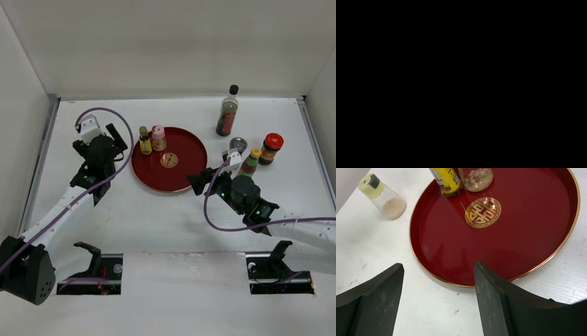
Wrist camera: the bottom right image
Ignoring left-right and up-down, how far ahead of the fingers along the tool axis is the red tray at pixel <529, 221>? 13.9 centimetres.
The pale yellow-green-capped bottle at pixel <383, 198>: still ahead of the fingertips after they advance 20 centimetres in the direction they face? Yes.
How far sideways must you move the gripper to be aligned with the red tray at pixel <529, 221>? Right 14.5 centimetres.
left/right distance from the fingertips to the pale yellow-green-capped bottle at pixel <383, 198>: Left 13.1 centimetres.
